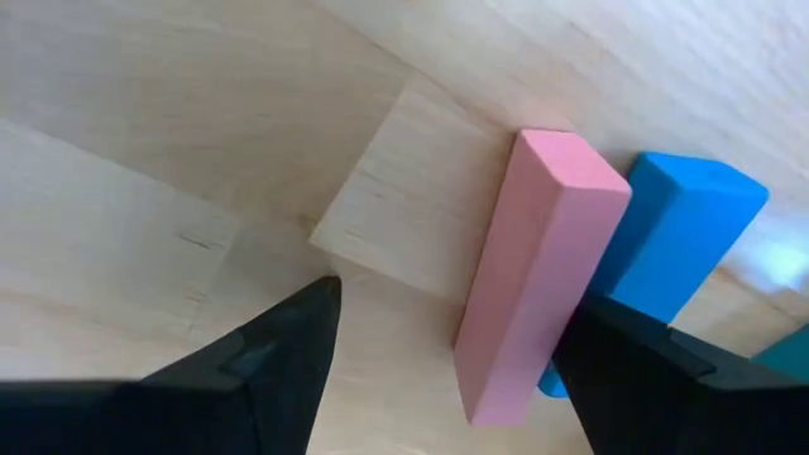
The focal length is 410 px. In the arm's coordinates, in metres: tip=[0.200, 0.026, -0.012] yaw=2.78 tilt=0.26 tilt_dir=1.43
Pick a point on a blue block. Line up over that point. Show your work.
Blue block: at (670, 240)
Going straight down, the gripper lands at: (441, 289)
Gap right in the image: about 0.049 m
Gap up in the image: about 0.023 m
Image right, in the arm's axes = (cos(yaw), sin(yaw)) = (cos(2.78), sin(2.78)) = (-0.935, 0.354)
Image up, in the arm's axes = (-sin(yaw), cos(yaw)) = (-0.354, -0.935)
Move = gap right * image right + gap up * image up = 0.049 * (-0.935, 0.354) + 0.023 * (-0.354, -0.935) = (-0.054, -0.004) m
New position = tip + move = (0.200, 0.026) + (-0.054, -0.004) = (0.146, 0.022) m
Length of the move = sqrt((-0.054)^2 + (-0.004)^2) = 0.054 m
Lined up before the move (within 0.02 m)? 0.054 >= 0.02, so no
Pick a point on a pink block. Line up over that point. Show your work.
Pink block: at (537, 272)
Going straight down, the gripper lands at: (441, 289)
Gap right in the image: about 0.015 m
Gap up in the image: about 0.024 m
Image right, in the arm's axes = (cos(yaw), sin(yaw)) = (cos(2.78), sin(2.78)) = (-0.935, 0.354)
Image up, in the arm's axes = (-sin(yaw), cos(yaw)) = (-0.354, -0.935)
Move = gap right * image right + gap up * image up = 0.015 * (-0.935, 0.354) + 0.024 * (-0.354, -0.935) = (-0.023, -0.017) m
New position = tip + move = (0.200, 0.026) + (-0.023, -0.017) = (0.177, 0.009) m
Length of the move = sqrt((-0.023)^2 + (-0.017)^2) = 0.029 m
Lined up before the move (within 0.02 m)? 0.029 >= 0.02, so no
